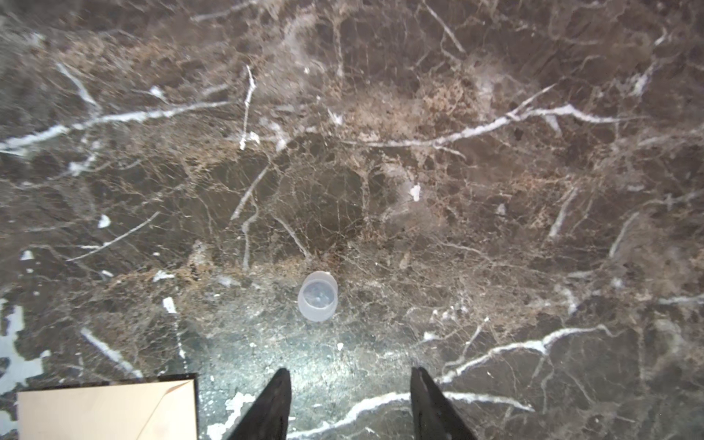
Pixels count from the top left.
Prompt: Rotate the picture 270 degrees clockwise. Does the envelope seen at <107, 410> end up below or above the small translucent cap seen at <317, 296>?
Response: Below.

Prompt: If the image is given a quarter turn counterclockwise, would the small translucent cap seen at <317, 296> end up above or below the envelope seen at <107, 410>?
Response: Above.

